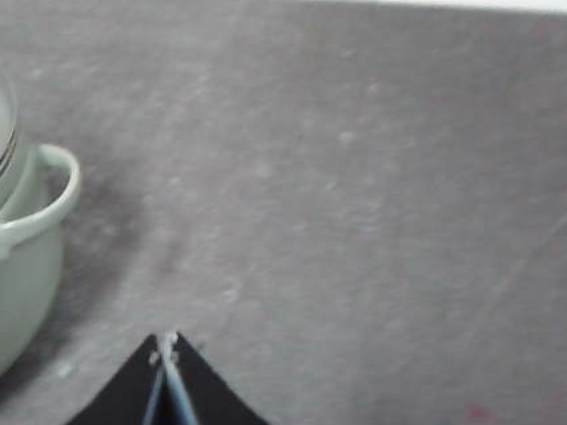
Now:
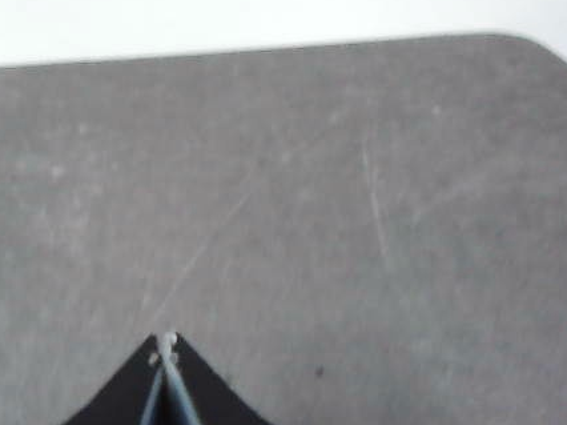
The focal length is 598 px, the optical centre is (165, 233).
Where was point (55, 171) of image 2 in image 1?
[344, 136]
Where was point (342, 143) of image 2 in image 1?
out of view
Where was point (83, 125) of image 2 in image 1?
[374, 85]
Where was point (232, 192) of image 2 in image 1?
[555, 202]
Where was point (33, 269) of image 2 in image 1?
[327, 249]
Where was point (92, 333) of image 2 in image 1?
[393, 339]
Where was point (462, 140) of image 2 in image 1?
out of view
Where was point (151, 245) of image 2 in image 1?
[457, 250]
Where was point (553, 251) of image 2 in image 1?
out of view
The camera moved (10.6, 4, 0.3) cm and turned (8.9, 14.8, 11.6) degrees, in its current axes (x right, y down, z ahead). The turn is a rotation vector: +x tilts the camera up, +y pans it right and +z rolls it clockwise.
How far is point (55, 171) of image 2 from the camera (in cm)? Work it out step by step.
In image 1: (344, 136)
Lens distortion: small
Without the rotation = (344, 136) rotated by (-8.9, -14.8, -11.6) degrees = (171, 215)
Parallax in x = 171 − 55 = 116 px
Pixels from centre = 171 − 165 = 6 px
Depth = (focal length × move right − pixels from centre × move ahead) ÷ parallax = (598 × 10.6 − 6 × 0.3) ÷ 116 = (6338.8 − 1.8) ÷ 116 = 6337 ÷ 116 = 54.6 cm
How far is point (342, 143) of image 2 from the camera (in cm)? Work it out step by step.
In image 1: out of view, so can't triangulate
Depth by eye ≈ 55.8 cm
